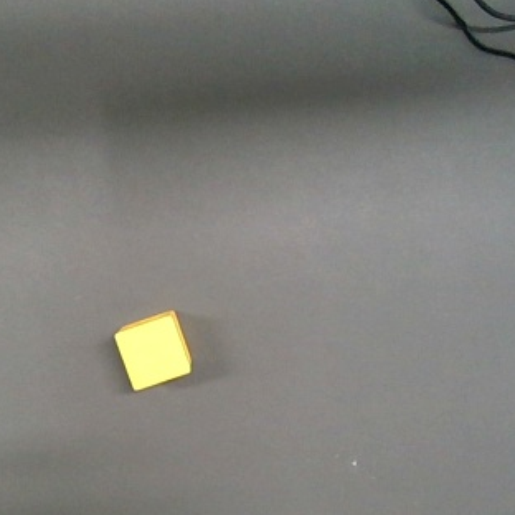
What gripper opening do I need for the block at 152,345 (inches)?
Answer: The block at 152,345 is roughly 2.1 inches across.
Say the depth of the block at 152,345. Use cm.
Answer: From the lens, the block at 152,345 is about 51.8 centimeters away.
